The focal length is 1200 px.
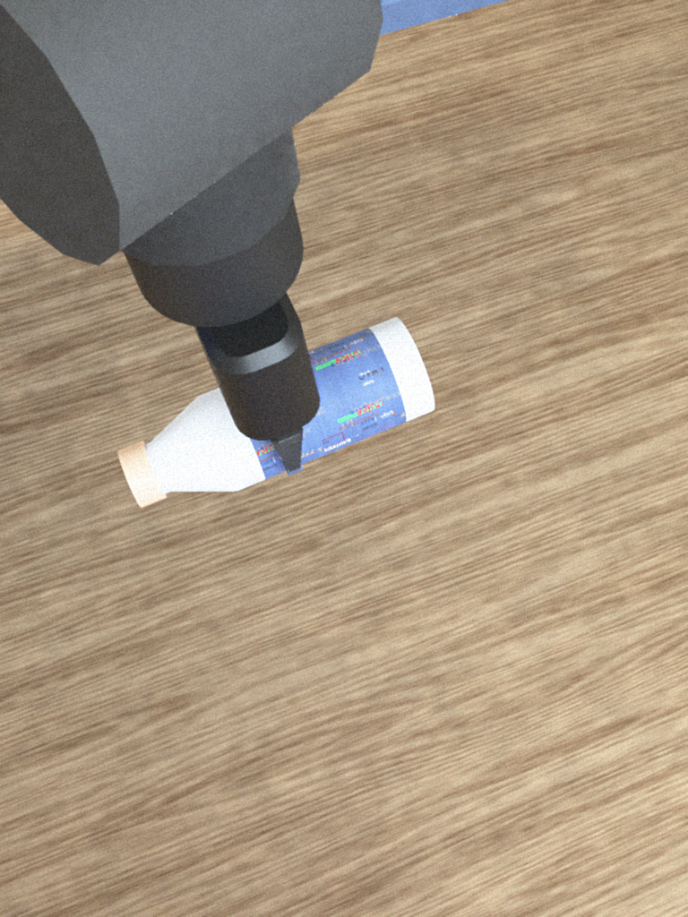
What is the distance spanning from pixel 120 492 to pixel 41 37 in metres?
1.242

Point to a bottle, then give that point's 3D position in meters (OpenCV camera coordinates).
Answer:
(351,410), at (0.004, -0.023, 0.574)

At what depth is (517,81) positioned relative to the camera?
1954mm

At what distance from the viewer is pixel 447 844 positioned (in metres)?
1.295

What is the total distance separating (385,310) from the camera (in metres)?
1.694

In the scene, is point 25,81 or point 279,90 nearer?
point 25,81

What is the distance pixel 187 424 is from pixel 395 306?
115.1cm

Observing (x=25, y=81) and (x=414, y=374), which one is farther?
(x=414, y=374)

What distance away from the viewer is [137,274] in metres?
0.455

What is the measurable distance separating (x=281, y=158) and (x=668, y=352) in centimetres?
133.1

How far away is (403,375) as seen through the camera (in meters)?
0.575

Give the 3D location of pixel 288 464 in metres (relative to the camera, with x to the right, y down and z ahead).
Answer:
(-0.026, 0.003, 0.561)

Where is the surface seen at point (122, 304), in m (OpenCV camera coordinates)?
(-0.313, -0.218, 1.696)

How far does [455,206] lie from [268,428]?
53.90 inches

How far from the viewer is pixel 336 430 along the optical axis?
0.577m

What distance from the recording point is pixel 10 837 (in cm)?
129.5

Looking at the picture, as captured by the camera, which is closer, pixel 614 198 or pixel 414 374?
pixel 414 374

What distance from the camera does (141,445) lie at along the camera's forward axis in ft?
1.904
